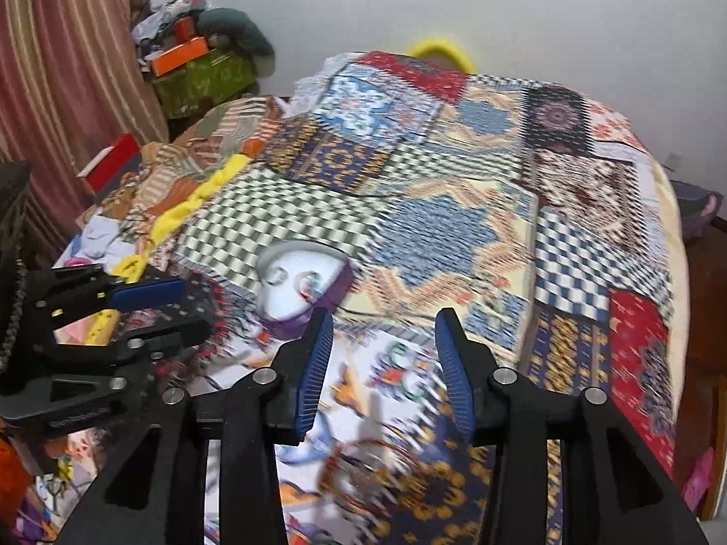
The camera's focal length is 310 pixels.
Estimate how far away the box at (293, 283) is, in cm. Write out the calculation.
Physical span: about 9.7 cm
Edge pixels: (256, 311), (339, 250)
Span in the image = sqrt((339 - 256)^2 + (311 - 250)^2) = 103 px
Distance = focal length * physical span / span in the image = 310 * 9.7 / 103 = 29.2 cm
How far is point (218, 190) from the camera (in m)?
0.510
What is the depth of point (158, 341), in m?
0.126
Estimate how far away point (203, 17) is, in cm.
102.4
